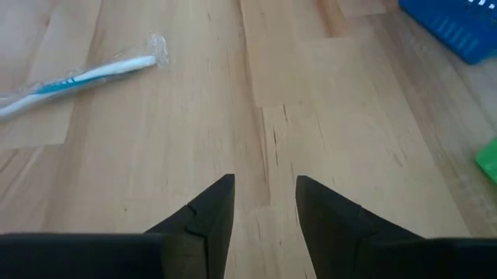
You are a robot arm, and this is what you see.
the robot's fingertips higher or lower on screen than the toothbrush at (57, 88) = lower
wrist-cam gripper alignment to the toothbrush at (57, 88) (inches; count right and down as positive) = (-6.0, -1.1)
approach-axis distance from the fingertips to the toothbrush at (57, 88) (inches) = 3.7
